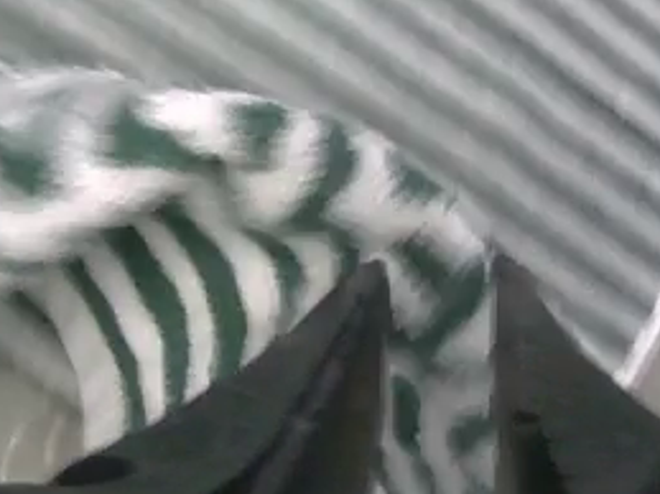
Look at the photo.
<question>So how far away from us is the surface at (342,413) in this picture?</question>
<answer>12.1 cm</answer>
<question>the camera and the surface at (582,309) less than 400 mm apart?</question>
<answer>yes</answer>
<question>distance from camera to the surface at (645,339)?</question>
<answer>34.0 cm</answer>
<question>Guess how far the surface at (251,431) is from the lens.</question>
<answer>8.9 cm</answer>
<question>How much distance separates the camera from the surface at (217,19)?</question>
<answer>31.1 cm</answer>
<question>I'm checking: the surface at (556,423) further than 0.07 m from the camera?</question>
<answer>yes</answer>
